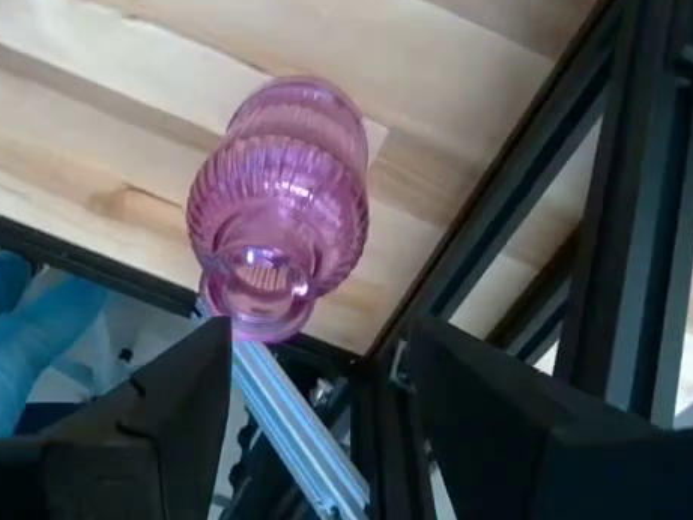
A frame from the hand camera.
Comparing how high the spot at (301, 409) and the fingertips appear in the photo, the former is lower.
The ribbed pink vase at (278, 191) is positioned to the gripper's left.
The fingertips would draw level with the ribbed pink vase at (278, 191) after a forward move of 42 millimeters.
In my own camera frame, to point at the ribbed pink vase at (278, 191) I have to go up.
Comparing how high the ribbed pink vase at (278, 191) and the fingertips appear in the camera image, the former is higher.
